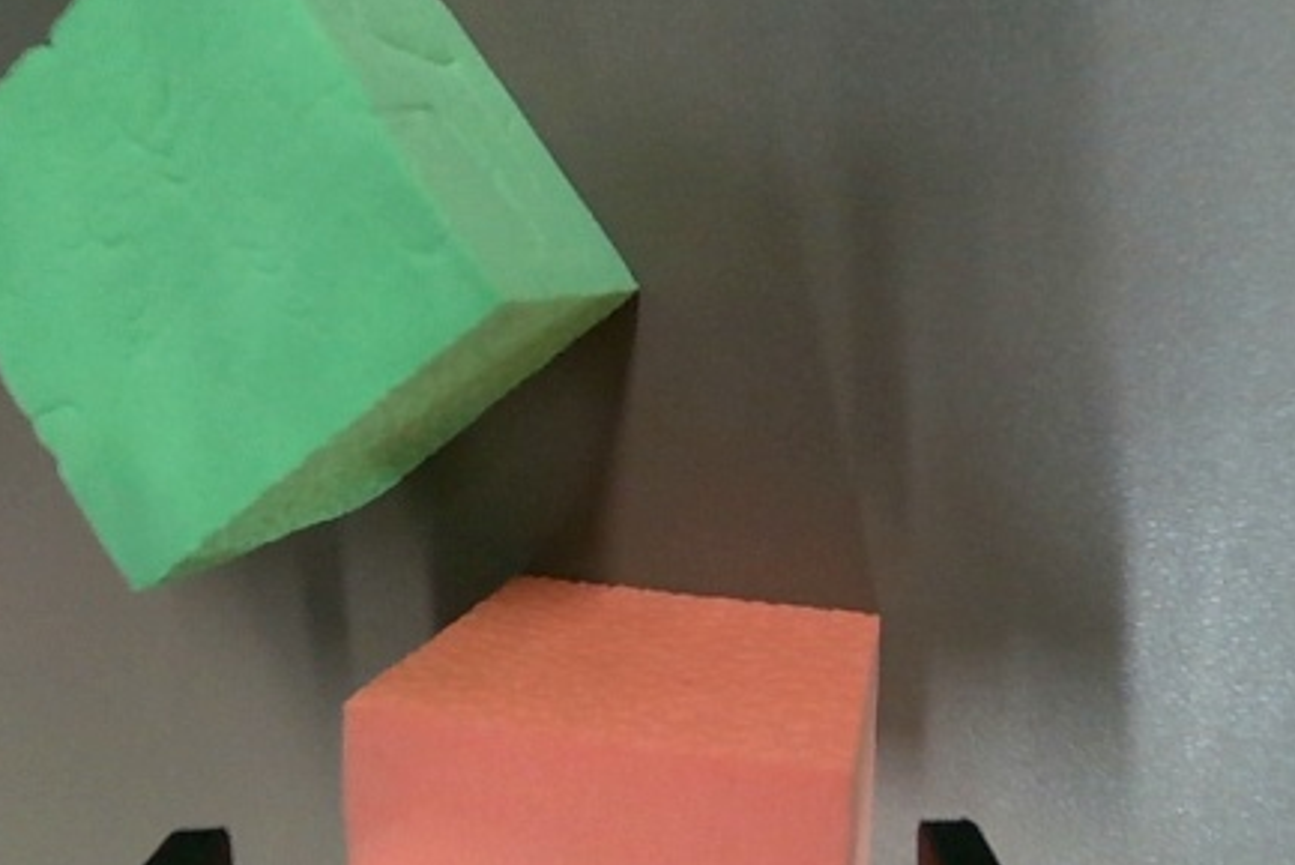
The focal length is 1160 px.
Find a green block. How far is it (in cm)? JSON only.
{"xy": [264, 222], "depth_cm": 12.6}
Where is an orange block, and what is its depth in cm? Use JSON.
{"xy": [605, 863], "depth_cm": 12.6}
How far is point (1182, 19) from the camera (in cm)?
15.5
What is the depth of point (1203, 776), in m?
0.165
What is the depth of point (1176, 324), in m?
0.159
